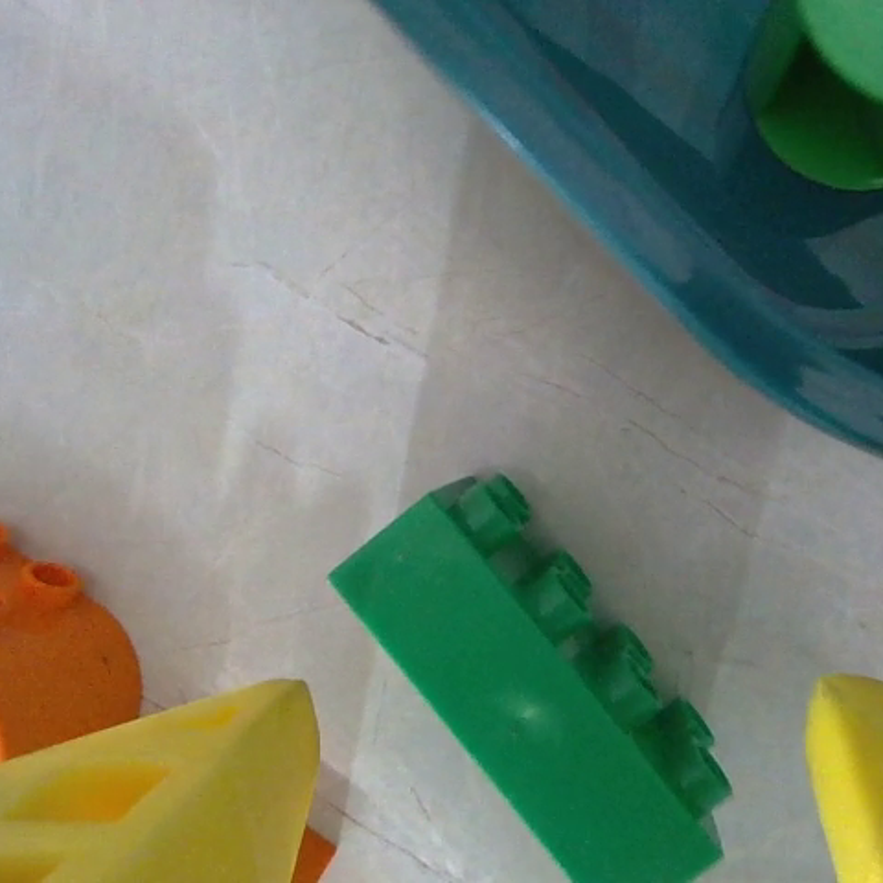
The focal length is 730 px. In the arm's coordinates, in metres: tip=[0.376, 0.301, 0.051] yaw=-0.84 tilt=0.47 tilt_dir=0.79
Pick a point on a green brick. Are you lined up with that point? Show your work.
Green brick: pixel (528, 681)
Going straight down, the gripper lands at: (560, 688)
Offset right in the image ≈ -0.005 m
Offset up in the image ≈ 0.000 m
Image right, in the arm's axes = (cos(yaw), sin(yaw)) = (cos(-0.84), sin(-0.84)) = (0.667, -0.745)
Image up, in the arm's axes = (-sin(yaw), cos(yaw)) = (0.745, 0.667)
Move = offset right × image right + offset up × image up = -0.005 × (0.667, -0.745) + 0.000 × (0.745, 0.667) = (-0.003, 0.004) m
New position = tip + move = (0.376, 0.301) + (-0.003, 0.004) = (0.373, 0.305) m
Length of the move = √((-0.003)² + 0.004²) = 0.005 m
Lined up (within 0.02 m)? 0.005 < 0.02, so yes
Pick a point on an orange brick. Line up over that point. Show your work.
Orange brick: pixel (32, 644)
Going straight down, the gripper lands at: (560, 688)
Offset right in the image ≈ -0.085 m
Offset up in the image ≈ 0.004 m
Image right, in the arm's axes = (cos(yaw), sin(yaw)) = (cos(-0.84), sin(-0.84)) = (0.667, -0.745)
Image up, in the arm's axes = (-sin(yaw), cos(yaw)) = (0.745, 0.667)
Move = offset right × image right + offset up × image up = -0.085 × (0.667, -0.745) + 0.004 × (0.745, 0.667) = (-0.054, 0.066) m
New position = tip + move = (0.376, 0.301) + (-0.054, 0.066) = (0.322, 0.367) m
Length of the move = √((-0.054)² + 0.066²) = 0.085 m
Lined up to begin with (within 0.02 m)? 0.085 ≥ 0.02, so no
